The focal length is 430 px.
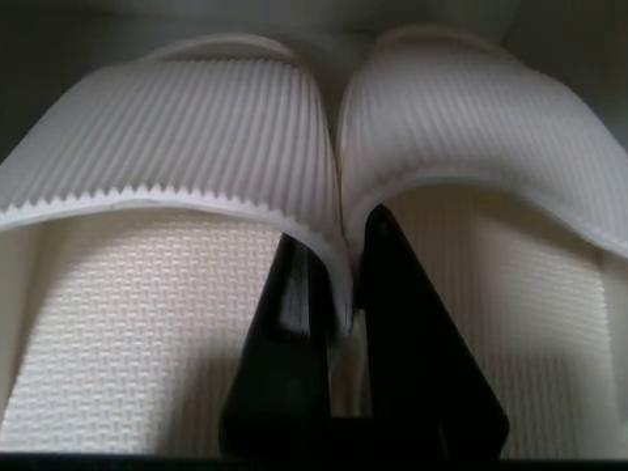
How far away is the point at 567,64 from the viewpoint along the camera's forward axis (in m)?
0.187

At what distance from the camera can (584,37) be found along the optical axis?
177 millimetres

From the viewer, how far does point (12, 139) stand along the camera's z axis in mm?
179

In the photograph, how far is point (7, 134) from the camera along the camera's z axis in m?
0.181

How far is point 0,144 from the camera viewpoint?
0.583 ft

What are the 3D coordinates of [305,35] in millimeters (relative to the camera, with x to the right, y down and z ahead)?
(-5, -104, 220)

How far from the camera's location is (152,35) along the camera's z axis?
0.715 ft

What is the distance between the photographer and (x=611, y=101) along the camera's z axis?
0.162 m

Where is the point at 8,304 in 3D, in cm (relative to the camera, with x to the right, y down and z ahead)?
(-7.8, 1.7, 10.6)

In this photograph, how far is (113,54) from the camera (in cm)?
21.1

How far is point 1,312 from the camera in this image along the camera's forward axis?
10.5cm
